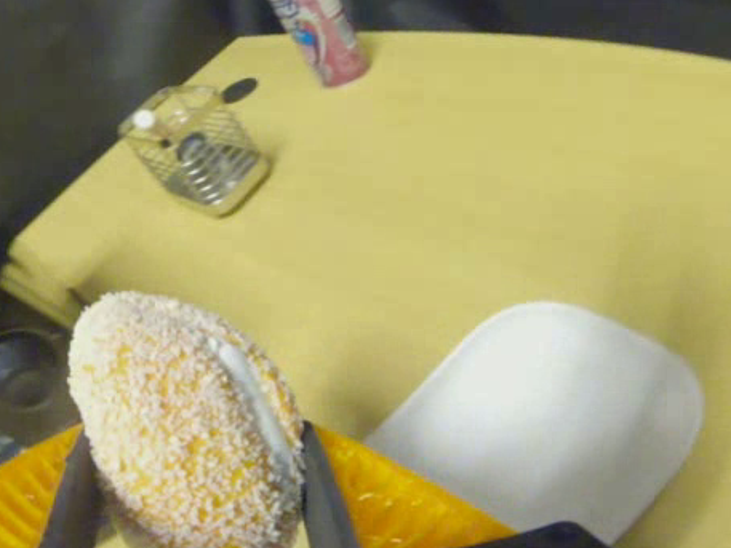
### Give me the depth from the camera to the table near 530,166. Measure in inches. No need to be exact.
Close to 14 inches.

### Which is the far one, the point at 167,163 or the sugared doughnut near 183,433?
The point at 167,163 is further away.

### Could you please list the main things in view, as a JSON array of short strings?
["coconut- or sugar-coated bun", "gripper with orange fingers", "yellowish table", "white rounded tray or board", "small wire basket", "pink and white can", "small dark oval object"]

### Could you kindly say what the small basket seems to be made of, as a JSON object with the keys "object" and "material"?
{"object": "small basket", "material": "metal wire"}

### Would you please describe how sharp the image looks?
The image is rather soft and blurry, especially towards the background.

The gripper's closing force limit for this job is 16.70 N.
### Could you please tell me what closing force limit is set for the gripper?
16.70 N

